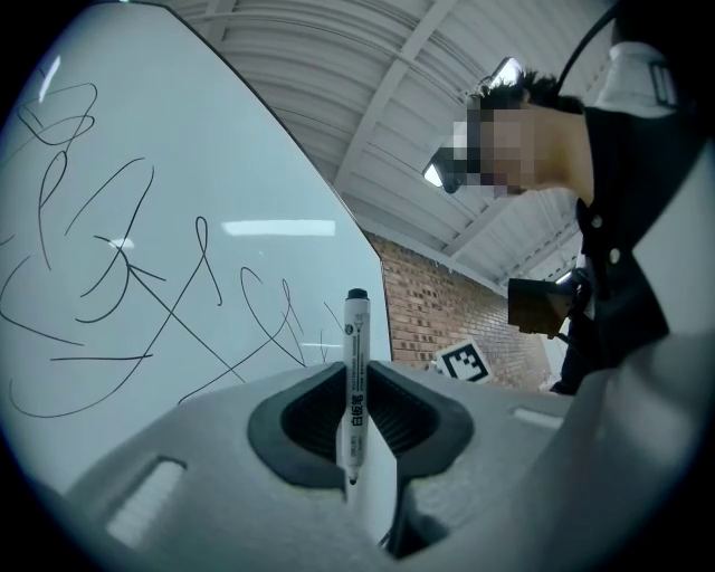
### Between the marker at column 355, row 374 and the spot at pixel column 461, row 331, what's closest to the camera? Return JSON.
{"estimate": "marker at column 355, row 374"}

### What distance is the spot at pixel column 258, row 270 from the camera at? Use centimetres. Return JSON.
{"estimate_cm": 18.3}

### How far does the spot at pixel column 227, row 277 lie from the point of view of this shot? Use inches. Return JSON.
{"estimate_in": 5.7}

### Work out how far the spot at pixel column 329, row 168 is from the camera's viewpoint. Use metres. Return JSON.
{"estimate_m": 1.415}

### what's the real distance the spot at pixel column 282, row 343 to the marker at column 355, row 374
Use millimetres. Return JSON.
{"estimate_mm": 122}

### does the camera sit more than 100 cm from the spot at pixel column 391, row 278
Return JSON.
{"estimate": true}

